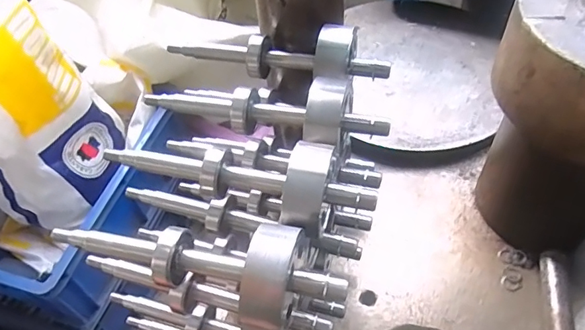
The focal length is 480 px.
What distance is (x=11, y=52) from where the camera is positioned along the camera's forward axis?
1.928ft

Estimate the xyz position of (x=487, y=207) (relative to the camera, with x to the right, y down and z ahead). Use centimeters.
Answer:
(18.5, 4.1, 45.8)

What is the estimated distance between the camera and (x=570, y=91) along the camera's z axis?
0.286m

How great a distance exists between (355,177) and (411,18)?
0.384 meters

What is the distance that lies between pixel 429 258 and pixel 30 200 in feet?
1.940

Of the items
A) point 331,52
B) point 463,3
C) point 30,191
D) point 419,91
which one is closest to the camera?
point 331,52

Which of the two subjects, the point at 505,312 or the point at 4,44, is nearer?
the point at 505,312

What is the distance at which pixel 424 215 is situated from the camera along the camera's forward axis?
0.472m

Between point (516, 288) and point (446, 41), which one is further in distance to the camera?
point (446, 41)

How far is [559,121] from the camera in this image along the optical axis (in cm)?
30.6

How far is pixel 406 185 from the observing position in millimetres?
493

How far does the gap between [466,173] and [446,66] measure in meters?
0.146

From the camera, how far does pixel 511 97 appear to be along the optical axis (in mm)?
330

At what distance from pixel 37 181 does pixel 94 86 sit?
0.617 feet

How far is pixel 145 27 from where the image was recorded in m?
0.780

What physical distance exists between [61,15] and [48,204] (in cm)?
35.0

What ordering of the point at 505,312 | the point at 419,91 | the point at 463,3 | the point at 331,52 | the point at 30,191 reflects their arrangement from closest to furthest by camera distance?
the point at 331,52 < the point at 505,312 < the point at 419,91 < the point at 463,3 < the point at 30,191

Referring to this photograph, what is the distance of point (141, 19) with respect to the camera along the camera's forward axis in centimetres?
77.8

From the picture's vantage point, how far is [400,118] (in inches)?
20.66

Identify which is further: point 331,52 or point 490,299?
point 490,299

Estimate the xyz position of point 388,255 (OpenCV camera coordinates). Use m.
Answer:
(0.090, 0.084, 0.449)

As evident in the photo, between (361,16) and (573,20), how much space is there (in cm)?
36.8

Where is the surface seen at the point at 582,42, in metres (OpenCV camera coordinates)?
(0.171, -0.072, 0.285)
